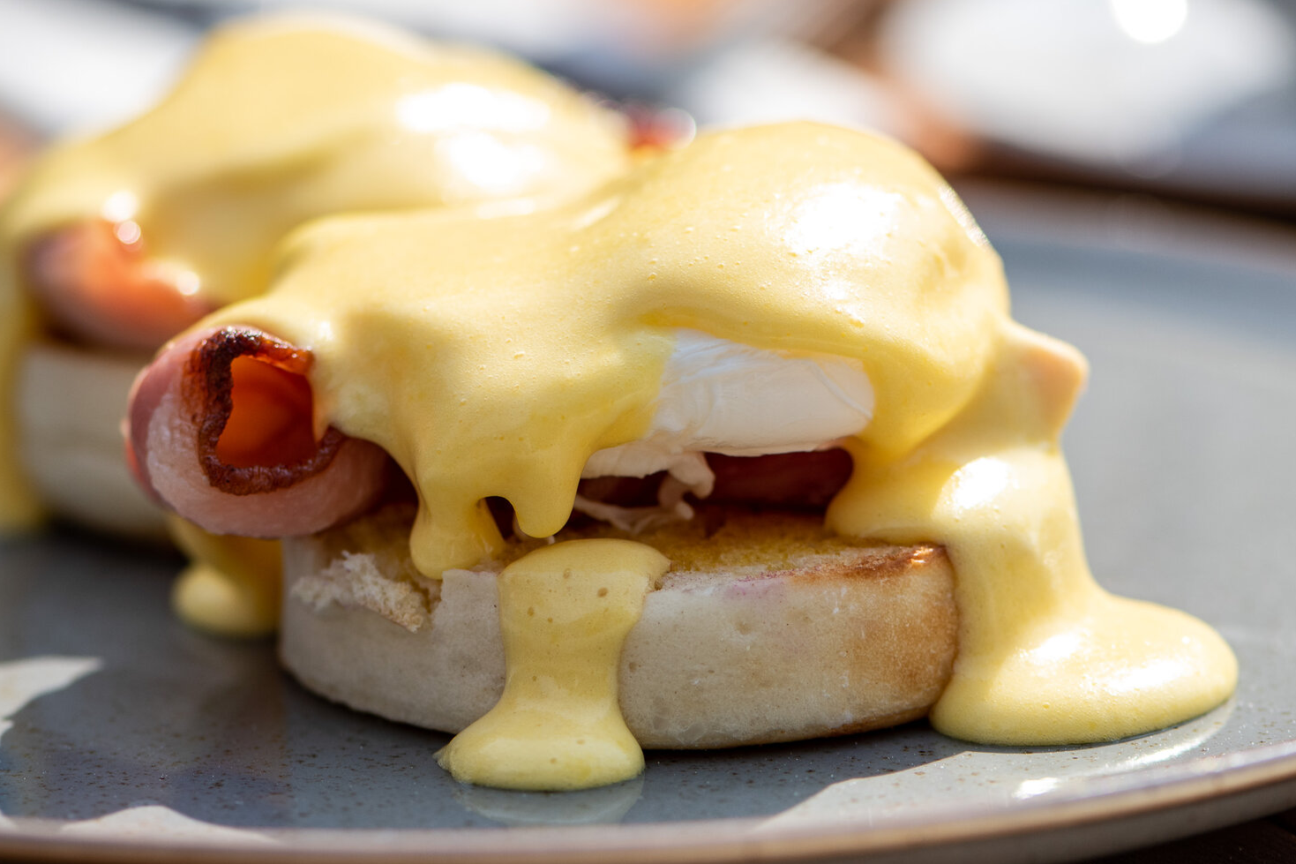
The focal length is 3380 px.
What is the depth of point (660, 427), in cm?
41.9
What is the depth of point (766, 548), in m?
0.428
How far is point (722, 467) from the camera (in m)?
0.435
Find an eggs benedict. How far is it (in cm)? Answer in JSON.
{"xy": [667, 469], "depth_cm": 43.0}
